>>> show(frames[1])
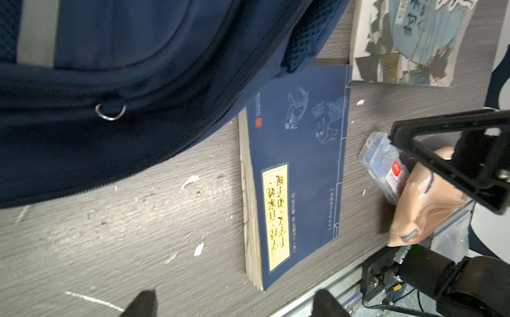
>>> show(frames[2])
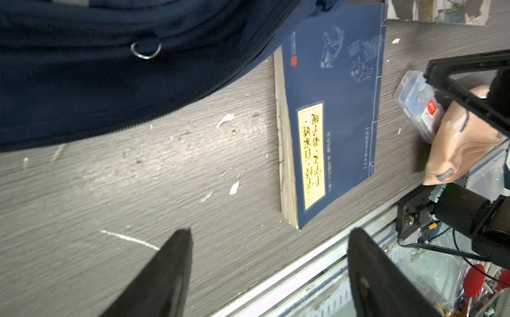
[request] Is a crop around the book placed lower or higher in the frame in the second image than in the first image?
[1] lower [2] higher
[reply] [2] higher
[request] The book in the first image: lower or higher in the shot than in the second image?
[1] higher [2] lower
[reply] [2] lower
